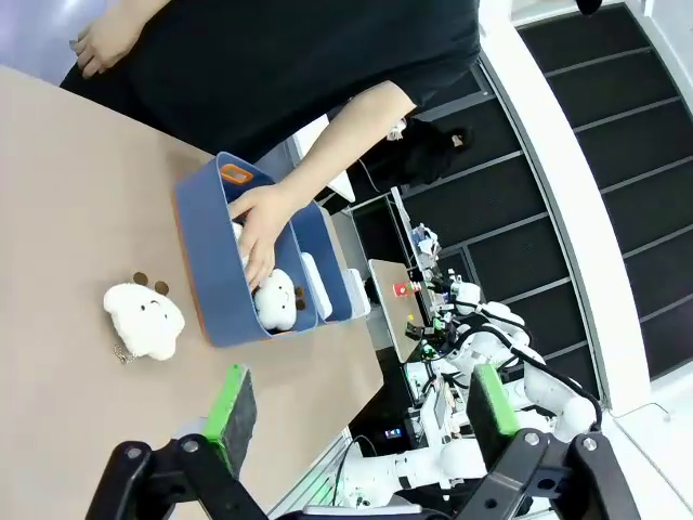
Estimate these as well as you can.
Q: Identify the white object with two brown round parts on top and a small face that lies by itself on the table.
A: It is a small white plush toy with a chain attached to it.
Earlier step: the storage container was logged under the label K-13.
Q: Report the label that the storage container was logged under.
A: K-13
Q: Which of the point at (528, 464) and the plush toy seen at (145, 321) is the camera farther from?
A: The plush toy seen at (145, 321).
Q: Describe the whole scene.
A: A person in a black top reaches into a blue divided container on a light tan table, where a white plush toy lies nearby. The green-tipped jaws of a gripper are in the foreground. White robotic arms, cables and large dark panels are visible in the background.
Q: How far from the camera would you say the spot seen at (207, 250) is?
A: 0.51 m.
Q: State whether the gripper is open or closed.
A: The gripper is open, with its two jaws spread apart.
